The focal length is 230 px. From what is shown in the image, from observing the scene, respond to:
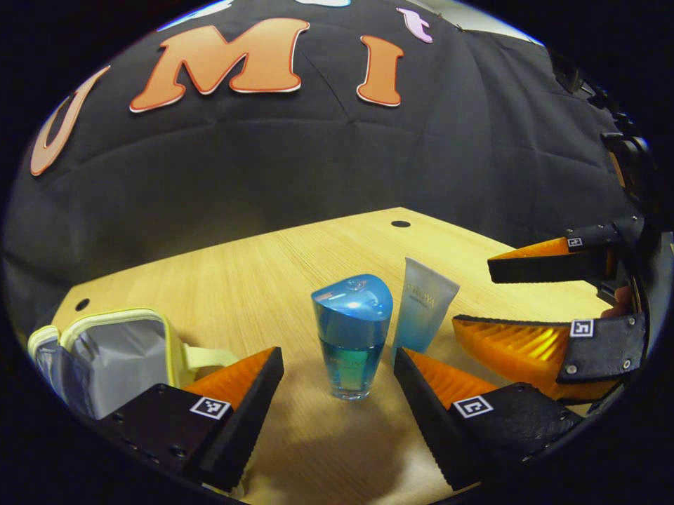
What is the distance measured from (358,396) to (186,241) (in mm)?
541

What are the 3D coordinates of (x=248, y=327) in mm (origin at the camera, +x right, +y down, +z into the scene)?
(-129, 122, 290)

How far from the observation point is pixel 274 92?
0.392 meters

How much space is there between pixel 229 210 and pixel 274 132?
0.248 m

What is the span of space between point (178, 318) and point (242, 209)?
0.342 m

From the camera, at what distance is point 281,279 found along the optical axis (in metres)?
0.403

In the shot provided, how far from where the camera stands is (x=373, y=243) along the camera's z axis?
54.1 centimetres

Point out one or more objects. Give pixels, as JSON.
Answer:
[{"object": "blue bottle", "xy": [351, 336]}, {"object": "small yellow-trimmed suitcase", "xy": [107, 355]}, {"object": "pale tube", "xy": [424, 313]}]

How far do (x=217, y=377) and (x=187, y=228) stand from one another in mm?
502

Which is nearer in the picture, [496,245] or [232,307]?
[232,307]

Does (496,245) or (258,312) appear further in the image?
(496,245)

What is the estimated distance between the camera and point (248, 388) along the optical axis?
94 millimetres

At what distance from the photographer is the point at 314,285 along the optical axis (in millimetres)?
393

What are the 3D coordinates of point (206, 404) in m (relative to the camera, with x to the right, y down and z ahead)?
(-0.059, 0.077, 0.066)

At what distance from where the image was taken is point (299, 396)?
0.200 metres

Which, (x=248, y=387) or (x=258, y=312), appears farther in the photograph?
(x=258, y=312)

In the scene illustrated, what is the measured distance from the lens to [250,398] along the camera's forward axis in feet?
0.280

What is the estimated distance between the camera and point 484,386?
3.23 inches
